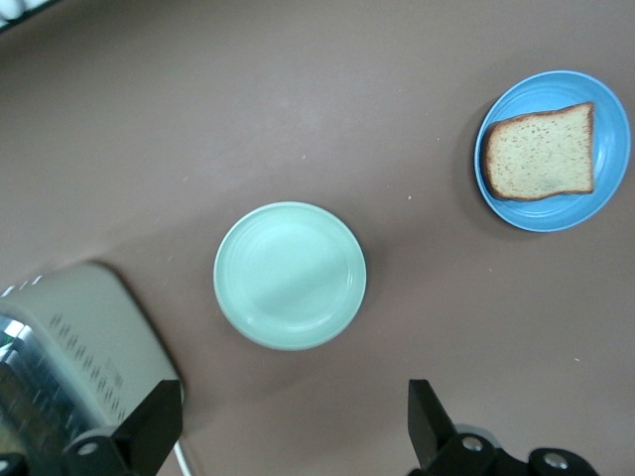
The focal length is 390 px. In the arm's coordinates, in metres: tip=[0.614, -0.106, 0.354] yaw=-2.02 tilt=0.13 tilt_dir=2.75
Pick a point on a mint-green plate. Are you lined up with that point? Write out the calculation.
Mint-green plate: pixel (290, 277)
Going straight down, the gripper lands at: (310, 231)
Offset right in the picture ≈ -0.029 m
Offset up in the picture ≈ -0.063 m
Picture right, in the arm's axes = (cos(yaw), sin(yaw)) = (cos(-2.02), sin(-2.02)) = (-0.434, -0.901)
Picture up, in the arm's axes = (-sin(yaw), cos(yaw)) = (0.901, -0.434)
Move = offset right * picture right + offset up * picture up = -0.029 * (-0.434, -0.901) + (-0.063) * (0.901, -0.434) = (-0.044, 0.053) m
Goal = tip + move = (0.614, -0.106) + (-0.044, 0.053) = (0.570, -0.053) m
Length of the move = sqrt((-0.044)^2 + 0.053^2) = 0.069 m
Lined up (within 0.02 m)? 0.069 >= 0.02, so no
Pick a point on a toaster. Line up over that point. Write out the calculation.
Toaster: pixel (69, 338)
Going straight down, the gripper lands at: (310, 231)
Offset right in the picture ≈ -0.240 m
Offset up in the picture ≈ -0.076 m
Picture right, in the arm's axes = (cos(yaw), sin(yaw)) = (cos(-2.02), sin(-2.02)) = (-0.434, -0.901)
Picture up, in the arm's axes = (-sin(yaw), cos(yaw)) = (0.901, -0.434)
Move = offset right * picture right + offset up * picture up = -0.240 * (-0.434, -0.901) + (-0.076) * (0.901, -0.434) = (0.036, 0.249) m
Goal = tip + move = (0.614, -0.106) + (0.036, 0.249) = (0.650, 0.143) m
Length of the move = sqrt(0.036^2 + 0.249^2) = 0.252 m
Lined up before the move (within 0.02 m)? 0.252 >= 0.02, so no
